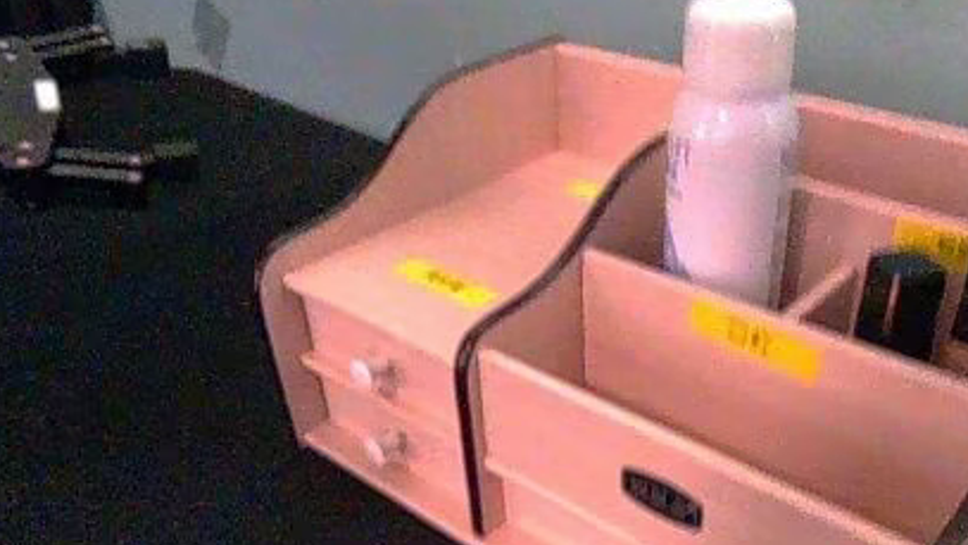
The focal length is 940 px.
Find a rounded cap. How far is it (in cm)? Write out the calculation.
Position in the image: (743, 24)
Opposite edges: (686, 40), (793, 40)
Apparent span = 793 - 686 = 107 px
Actual span ≈ 3.3 cm
Distance from the camera = focal length × actual span / apparent span = 940 × 3.3 / 107 = 29.0 cm
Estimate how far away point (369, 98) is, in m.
0.721
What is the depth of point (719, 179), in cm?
31.0
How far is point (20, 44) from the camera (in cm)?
42.1
